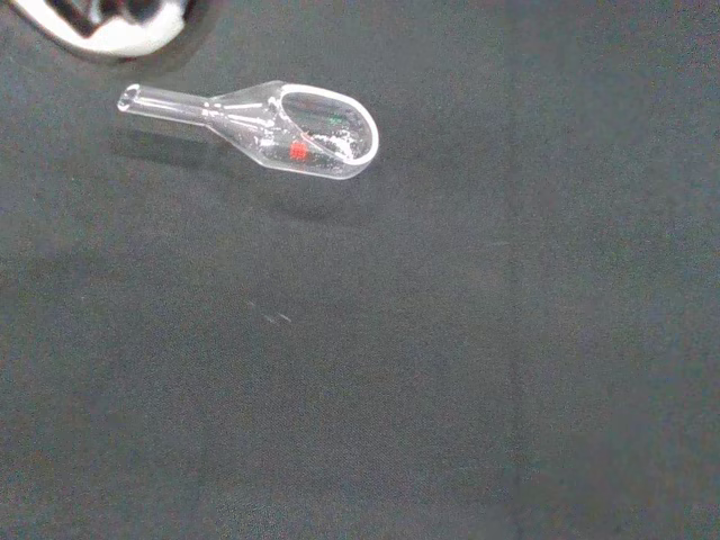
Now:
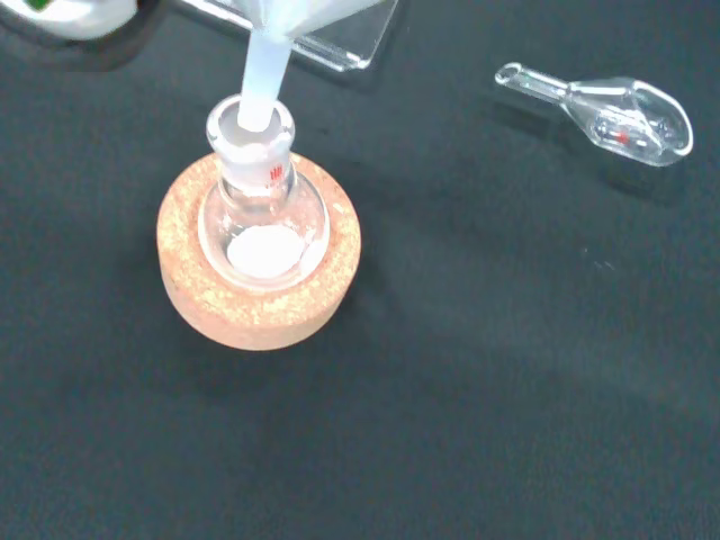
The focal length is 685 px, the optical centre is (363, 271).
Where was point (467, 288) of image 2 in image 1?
[82, 387]
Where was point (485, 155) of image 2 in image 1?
[113, 203]
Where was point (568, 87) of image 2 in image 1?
[209, 103]
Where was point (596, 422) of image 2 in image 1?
[263, 528]
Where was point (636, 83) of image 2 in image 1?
[286, 87]
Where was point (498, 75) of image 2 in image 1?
[120, 101]
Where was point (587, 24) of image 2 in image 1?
[255, 15]
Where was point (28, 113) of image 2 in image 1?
out of view
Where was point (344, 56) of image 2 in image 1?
out of view
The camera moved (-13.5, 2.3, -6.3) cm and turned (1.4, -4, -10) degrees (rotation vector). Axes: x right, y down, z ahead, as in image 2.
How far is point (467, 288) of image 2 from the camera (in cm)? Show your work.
In image 1: (82, 387)
Lens distortion: small
Corrected for the turn = (82, 387) rotated by (-1.4, 4, 10) degrees = (119, 356)
Parallax in x = 119 - 467 = -348 px
Pixels from centre = 119 - 363 = -244 px
Depth = (focal length * move right - pixels from centre * move ahead) / parallax = (685 * (-13.5) - (-244) * (-6.3)) / (-348) = (-9247.5 - 1537.2) / (-348) = -10784.7 / (-348) = 31.0 cm
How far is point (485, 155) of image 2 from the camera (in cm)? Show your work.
In image 1: (113, 203)
Lens distortion: small
Corrected for the turn = (113, 203) rotated by (-1.4, 4, 10) degrees = (180, 184)
Parallax in x = 180 - 485 = -305 px
Pixels from centre = 180 - 363 = -183 px
Depth = (focal length * move right - pixels from centre * move ahead) / parallax = (685 * (-13.5) - (-183) * (-6.3)) / (-305) = (-9247.5 - 1152.9) / (-305) = -10400.4 / (-305) = 34.1 cm
